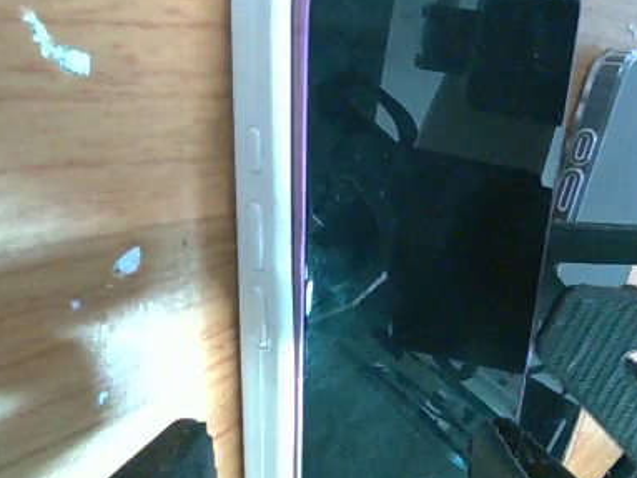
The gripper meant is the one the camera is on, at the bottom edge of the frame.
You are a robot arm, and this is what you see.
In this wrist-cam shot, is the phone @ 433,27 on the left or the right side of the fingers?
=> right
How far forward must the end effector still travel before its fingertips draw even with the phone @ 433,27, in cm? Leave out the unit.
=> 4.0
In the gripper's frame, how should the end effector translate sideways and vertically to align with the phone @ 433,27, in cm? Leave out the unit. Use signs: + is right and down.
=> (1.5, -5.5)
